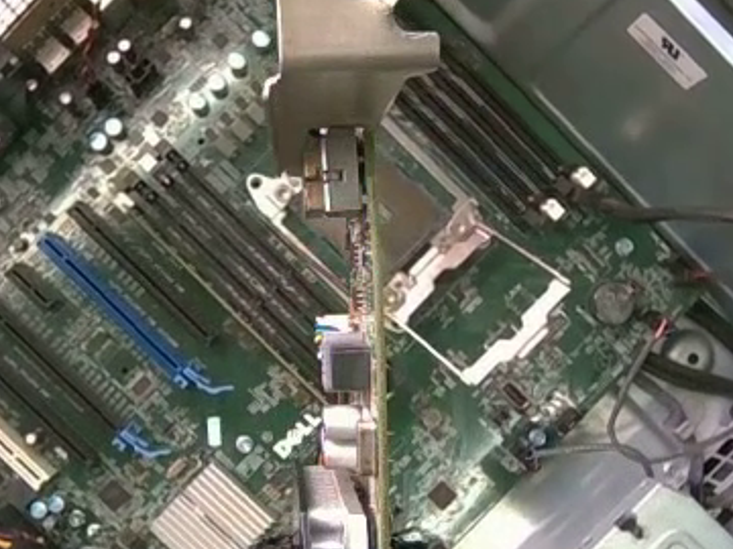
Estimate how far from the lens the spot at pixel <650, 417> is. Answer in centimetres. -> Around 41.4 centimetres.
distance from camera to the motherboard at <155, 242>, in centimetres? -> Around 37.1 centimetres.
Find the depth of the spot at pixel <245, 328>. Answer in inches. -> Around 14.8 inches.
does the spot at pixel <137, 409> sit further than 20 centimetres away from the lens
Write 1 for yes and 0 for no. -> 1
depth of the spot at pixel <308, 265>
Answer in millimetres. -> Around 379 millimetres.
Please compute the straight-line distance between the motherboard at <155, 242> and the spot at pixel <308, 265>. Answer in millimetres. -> Around 72 millimetres.
